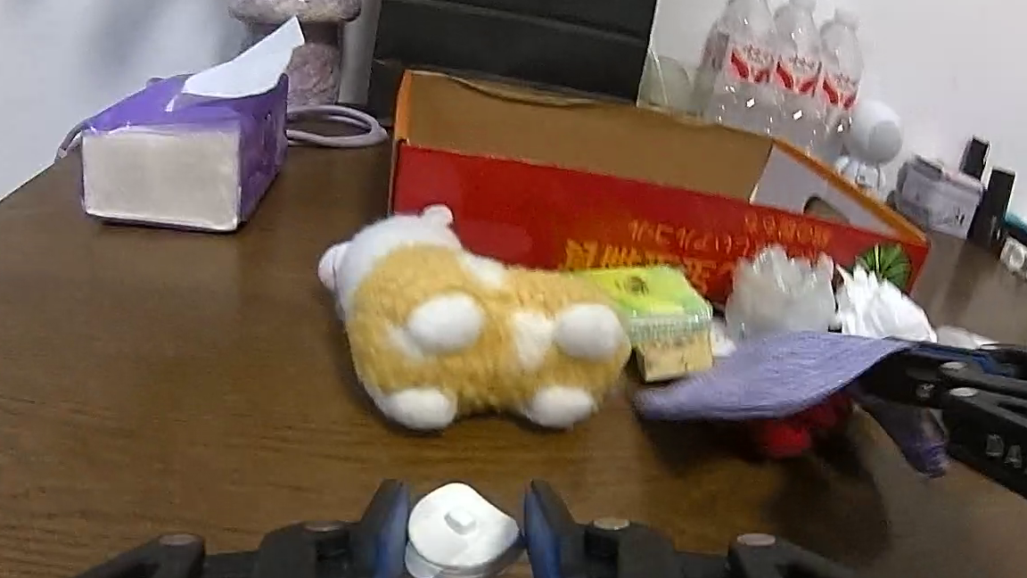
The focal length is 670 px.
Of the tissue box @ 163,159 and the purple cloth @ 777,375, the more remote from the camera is the tissue box.
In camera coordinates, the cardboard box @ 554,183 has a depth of 31.4 centimeters.
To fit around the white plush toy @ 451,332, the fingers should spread 6.6 centimeters.
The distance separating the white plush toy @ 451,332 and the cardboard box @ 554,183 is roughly 12.9 centimeters.
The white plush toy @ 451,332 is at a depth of 21.8 centimeters.
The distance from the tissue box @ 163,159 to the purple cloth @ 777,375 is 32.3 centimeters.
